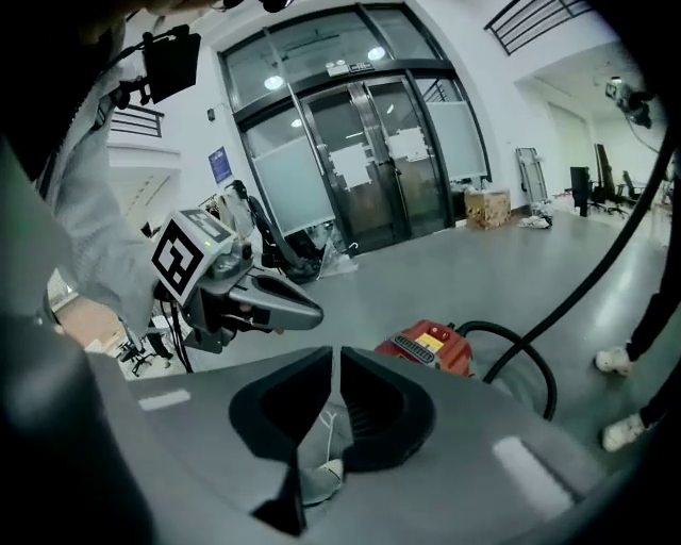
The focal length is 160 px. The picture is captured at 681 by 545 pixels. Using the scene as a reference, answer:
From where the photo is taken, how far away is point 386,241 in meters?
2.440

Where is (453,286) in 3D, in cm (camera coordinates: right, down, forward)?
(94.0, 14.8, 114.0)

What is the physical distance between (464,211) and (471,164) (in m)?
0.809

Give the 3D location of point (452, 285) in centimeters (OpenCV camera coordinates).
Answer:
(94.2, 14.1, 115.5)

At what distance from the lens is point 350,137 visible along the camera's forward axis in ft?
6.185

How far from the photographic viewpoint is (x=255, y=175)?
81.91 inches

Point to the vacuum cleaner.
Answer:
(431, 346)

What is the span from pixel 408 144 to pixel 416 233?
4.444 ft

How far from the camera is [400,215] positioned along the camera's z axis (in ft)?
7.489

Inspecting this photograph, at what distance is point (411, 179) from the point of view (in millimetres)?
2061

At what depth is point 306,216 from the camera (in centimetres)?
236.9

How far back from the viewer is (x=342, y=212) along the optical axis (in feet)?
7.530

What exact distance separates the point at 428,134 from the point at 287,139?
207.3 centimetres

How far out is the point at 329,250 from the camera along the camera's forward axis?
2222mm

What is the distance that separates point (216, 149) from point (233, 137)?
0.977 ft
